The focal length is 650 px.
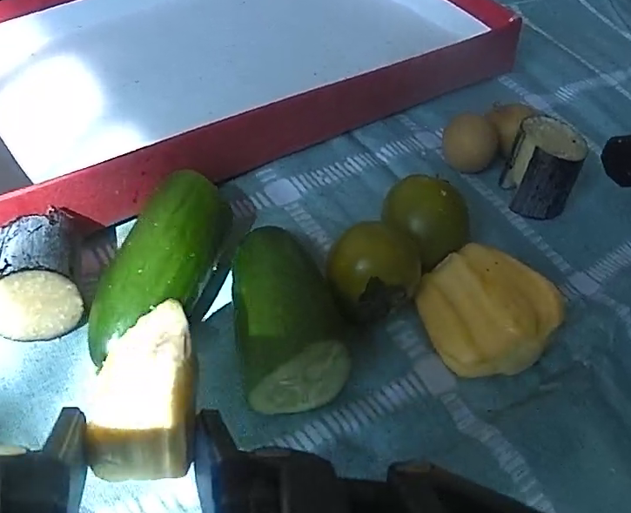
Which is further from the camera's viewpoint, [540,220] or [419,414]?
[540,220]

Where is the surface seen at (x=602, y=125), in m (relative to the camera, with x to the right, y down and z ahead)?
(0.173, -0.074, 0.352)

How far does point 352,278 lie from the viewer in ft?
0.706

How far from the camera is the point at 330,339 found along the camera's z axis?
18.9 cm

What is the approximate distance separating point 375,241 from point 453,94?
16.5 centimetres

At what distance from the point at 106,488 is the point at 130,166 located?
118 millimetres

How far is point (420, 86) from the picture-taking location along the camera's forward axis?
1.061ft

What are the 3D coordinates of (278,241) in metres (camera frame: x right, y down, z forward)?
(-0.012, -0.005, 0.221)

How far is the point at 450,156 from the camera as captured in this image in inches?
11.64

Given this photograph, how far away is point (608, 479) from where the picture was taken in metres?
0.195

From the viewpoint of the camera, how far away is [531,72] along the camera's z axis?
384mm

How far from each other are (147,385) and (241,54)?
0.853 ft

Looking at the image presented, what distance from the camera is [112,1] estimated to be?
37.3cm

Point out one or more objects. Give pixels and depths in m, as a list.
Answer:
- red tray (338,120): 0.296 m
- dark sugarcane stub (34,279): 0.192 m

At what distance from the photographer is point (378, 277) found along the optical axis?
8.46 inches

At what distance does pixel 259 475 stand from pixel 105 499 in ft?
0.297

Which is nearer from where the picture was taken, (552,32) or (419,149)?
(419,149)

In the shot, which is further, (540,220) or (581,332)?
(540,220)
